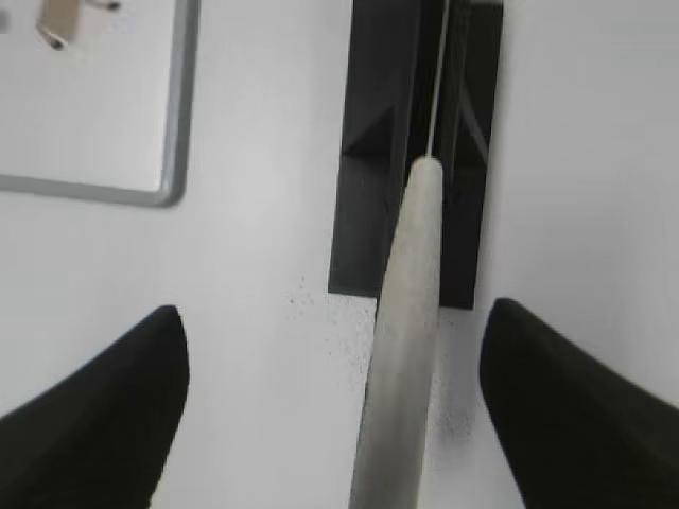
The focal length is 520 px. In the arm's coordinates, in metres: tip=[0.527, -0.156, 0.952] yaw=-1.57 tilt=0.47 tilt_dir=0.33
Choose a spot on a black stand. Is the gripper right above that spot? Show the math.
Black stand: at (371, 159)
Spot straight below the gripper: (379, 285)
Offset right in the image: about -0.003 m
Offset up in the image: about 0.068 m
Image right, in the arm's axes = (cos(yaw), sin(yaw)) = (cos(-1.57), sin(-1.57)) = (0.001, -1.000)
Image up, in the arm's axes = (-sin(yaw), cos(yaw)) = (1.000, 0.001)
Move = offset right * image right + offset up * image up = -0.003 * (0.001, -1.000) + 0.068 * (1.000, 0.001) = (0.068, 0.003) m
Target = tip + move = (0.527, -0.156) + (0.068, 0.003) = (0.595, -0.153) m
Distance to move = sqrt(0.068^2 + 0.003^2) = 0.068 m
Lined up (within 0.02 m)? 0.068 >= 0.02, so no
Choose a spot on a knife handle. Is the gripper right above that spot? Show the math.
Knife handle: at (408, 319)
Spot straight below the gripper: (379, 285)
Offset right in the image: about 0.017 m
Offset up in the image: about 0.002 m
Image right, in the arm's axes = (cos(yaw), sin(yaw)) = (cos(-1.57), sin(-1.57)) = (0.001, -1.000)
Image up, in the arm's axes = (-sin(yaw), cos(yaw)) = (1.000, 0.001)
Move = offset right * image right + offset up * image up = 0.017 * (0.001, -1.000) + 0.002 * (1.000, 0.001) = (0.002, -0.017) m
Target = tip + move = (0.527, -0.156) + (0.002, -0.017) = (0.529, -0.173) m
Distance to move = sqrt(0.002^2 + (-0.017)^2) = 0.017 m
Lined up (within 0.02 m)? 0.017 < 0.02, so yes
